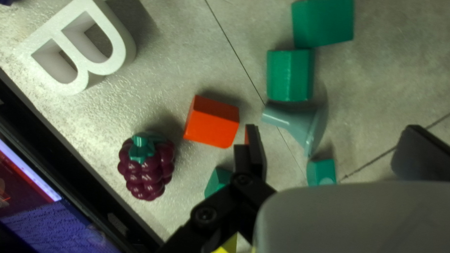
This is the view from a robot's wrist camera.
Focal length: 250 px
the screen at pixel (x=46, y=220) camera range (millimetres):
264
object width the red block at pixel (x=211, y=123) (millimetres):
43
the red block at pixel (x=211, y=123)–the white letter at pixel (x=77, y=44) distance (millimetres):
111
